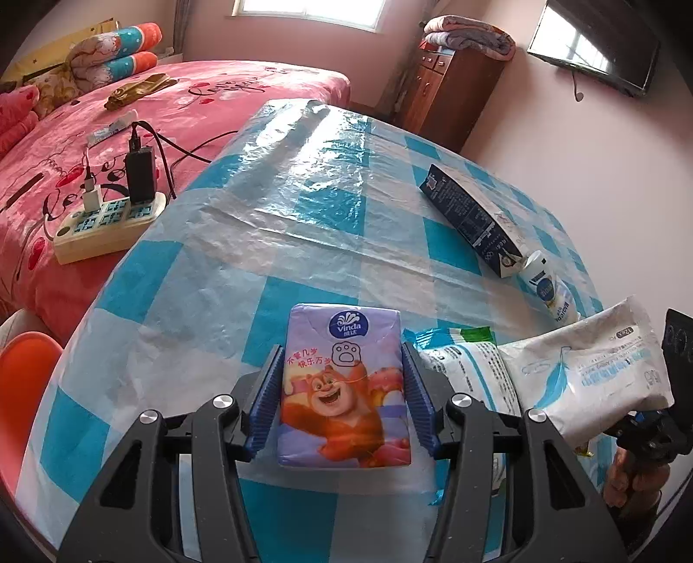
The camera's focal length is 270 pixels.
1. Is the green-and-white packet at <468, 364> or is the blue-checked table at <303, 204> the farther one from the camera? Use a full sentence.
Out of the green-and-white packet at <468, 364> and the blue-checked table at <303, 204>, the one further from the camera is the blue-checked table.
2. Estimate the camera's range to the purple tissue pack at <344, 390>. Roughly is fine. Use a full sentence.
The range from the camera to the purple tissue pack at <344, 390> is 4 inches.
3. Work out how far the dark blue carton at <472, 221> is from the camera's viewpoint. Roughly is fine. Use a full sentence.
The dark blue carton at <472, 221> sits 9 inches from the camera.
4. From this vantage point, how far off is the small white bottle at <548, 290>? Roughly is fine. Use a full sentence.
The depth of the small white bottle at <548, 290> is 8 inches.
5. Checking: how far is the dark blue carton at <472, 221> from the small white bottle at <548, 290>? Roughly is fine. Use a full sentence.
Between the dark blue carton at <472, 221> and the small white bottle at <548, 290>, the distance is 4 inches.
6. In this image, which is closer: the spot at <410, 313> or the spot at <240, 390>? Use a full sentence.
Comparing the spot at <410, 313> and the spot at <240, 390>, the smaller distance from the camera belongs to the spot at <240, 390>.
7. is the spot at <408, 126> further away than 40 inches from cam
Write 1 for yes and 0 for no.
1
